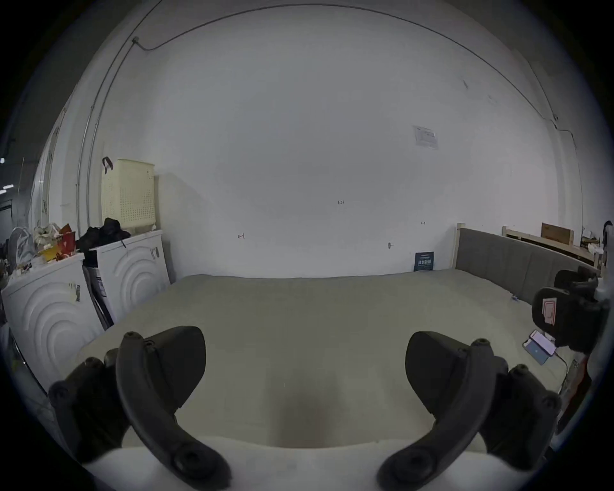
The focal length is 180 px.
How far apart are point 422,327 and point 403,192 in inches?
34.12

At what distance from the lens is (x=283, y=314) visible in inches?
27.87

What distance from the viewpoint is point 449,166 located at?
101.1 centimetres

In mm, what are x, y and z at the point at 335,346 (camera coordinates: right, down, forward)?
(88, 314, 509)

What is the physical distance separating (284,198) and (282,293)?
22.14 inches

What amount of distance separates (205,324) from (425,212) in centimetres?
142.8

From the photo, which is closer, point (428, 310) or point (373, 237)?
point (428, 310)

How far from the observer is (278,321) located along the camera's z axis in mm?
656

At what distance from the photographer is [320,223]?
110.3cm

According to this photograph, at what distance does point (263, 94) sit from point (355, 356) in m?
1.482

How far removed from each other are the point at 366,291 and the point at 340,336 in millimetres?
383

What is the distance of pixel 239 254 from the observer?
1.144 meters

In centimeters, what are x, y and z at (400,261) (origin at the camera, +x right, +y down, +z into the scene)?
(65.1, 10.4, 115.8)

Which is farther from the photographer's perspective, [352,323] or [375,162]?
[375,162]

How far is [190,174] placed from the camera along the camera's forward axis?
3.376ft

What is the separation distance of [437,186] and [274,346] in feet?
4.568

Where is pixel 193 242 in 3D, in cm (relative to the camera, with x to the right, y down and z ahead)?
(-81.0, -2.6, 112.9)

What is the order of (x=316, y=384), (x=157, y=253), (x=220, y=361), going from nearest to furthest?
1. (x=316, y=384)
2. (x=220, y=361)
3. (x=157, y=253)

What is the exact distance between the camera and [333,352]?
48.6 cm

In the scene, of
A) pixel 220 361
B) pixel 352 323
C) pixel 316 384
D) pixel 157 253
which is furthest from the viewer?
pixel 157 253

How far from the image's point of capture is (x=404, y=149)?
39.37 inches

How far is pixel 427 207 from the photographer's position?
3.543ft

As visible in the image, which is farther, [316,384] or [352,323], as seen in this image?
[352,323]
